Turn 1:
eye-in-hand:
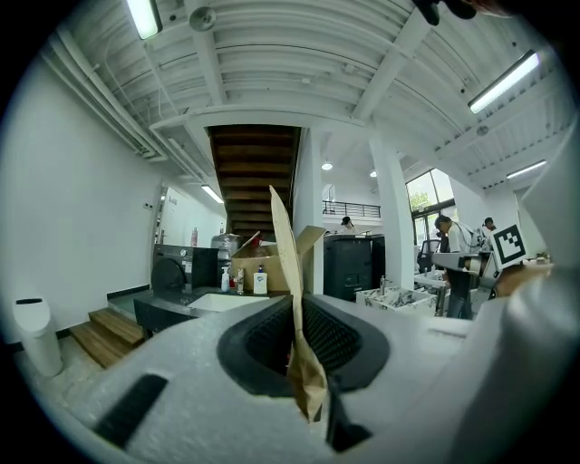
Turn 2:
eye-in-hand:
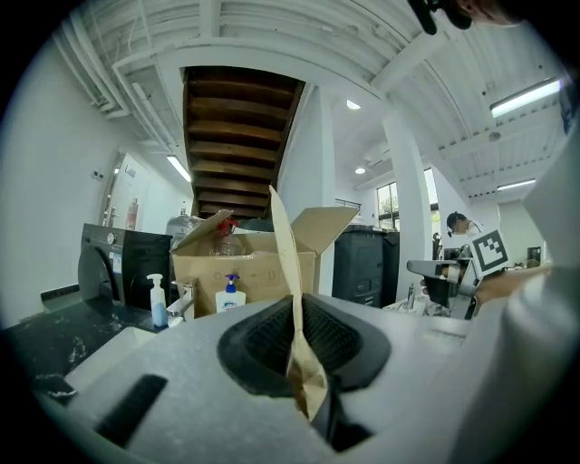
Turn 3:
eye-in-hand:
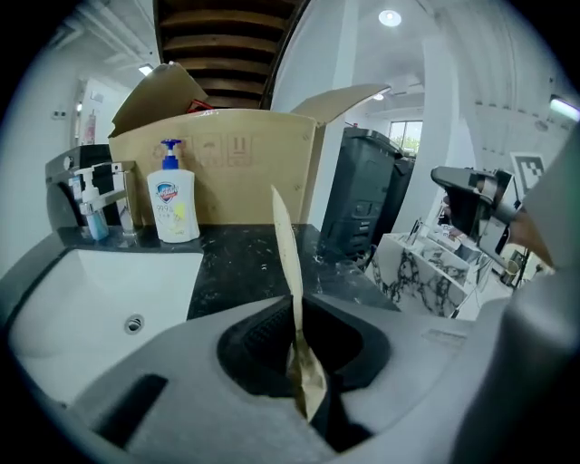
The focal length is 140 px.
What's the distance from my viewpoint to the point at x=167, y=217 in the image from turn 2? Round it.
2.4 metres.
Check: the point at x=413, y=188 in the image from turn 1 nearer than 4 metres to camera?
No.
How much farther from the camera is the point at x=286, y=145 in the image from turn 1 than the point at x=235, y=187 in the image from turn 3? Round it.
1.5 metres.
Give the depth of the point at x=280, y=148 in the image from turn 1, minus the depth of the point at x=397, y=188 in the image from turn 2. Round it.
0.7 metres.
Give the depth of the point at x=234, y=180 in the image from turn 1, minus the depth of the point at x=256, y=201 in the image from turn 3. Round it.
1.8 metres.
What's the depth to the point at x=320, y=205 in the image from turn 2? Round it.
0.8 metres.
